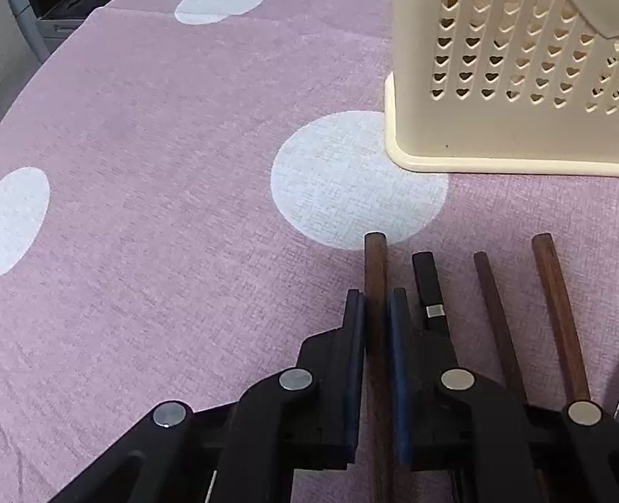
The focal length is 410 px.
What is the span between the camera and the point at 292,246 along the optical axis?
0.145 m

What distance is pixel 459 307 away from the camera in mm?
126

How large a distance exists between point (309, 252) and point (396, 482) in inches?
3.21

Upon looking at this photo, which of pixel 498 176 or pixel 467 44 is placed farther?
pixel 498 176

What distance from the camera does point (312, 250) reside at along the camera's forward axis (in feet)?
0.471

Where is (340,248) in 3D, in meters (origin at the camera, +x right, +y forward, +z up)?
(0.011, 0.142, 0.001)

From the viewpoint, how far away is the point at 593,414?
58 mm

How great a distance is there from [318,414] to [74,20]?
0.857 m

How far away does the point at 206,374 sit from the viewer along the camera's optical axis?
128 mm

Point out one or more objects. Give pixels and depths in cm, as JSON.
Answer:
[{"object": "black-handled utensil", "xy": [428, 284], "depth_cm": 12.6}, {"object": "brown wooden chopstick", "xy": [376, 264], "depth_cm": 13.4}, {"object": "cream utensil holder", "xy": [590, 4], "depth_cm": 7.5}]

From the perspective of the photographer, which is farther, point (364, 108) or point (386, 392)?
point (364, 108)

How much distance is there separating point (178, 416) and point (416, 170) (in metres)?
0.121

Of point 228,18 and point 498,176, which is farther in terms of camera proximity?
point 228,18

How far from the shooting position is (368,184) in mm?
153

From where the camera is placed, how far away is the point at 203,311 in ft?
0.455

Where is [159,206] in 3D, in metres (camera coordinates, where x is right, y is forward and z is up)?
(-0.063, 0.163, 0.017)

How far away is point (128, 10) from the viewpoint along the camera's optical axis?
26.0 cm

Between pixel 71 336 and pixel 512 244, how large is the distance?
0.171 m
